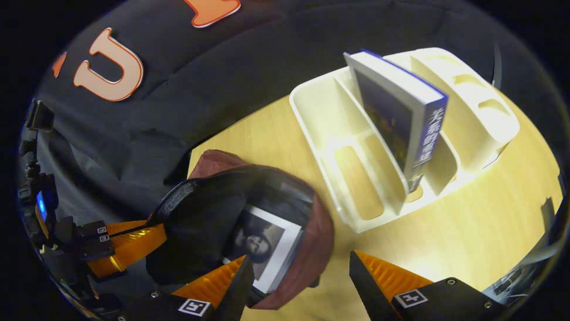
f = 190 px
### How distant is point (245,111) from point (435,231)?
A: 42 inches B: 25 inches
B

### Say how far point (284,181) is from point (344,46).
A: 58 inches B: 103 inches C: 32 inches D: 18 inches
D

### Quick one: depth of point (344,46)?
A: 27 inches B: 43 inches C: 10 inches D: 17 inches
D

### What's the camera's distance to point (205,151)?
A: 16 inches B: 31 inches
A

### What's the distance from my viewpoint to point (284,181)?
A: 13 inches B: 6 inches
A

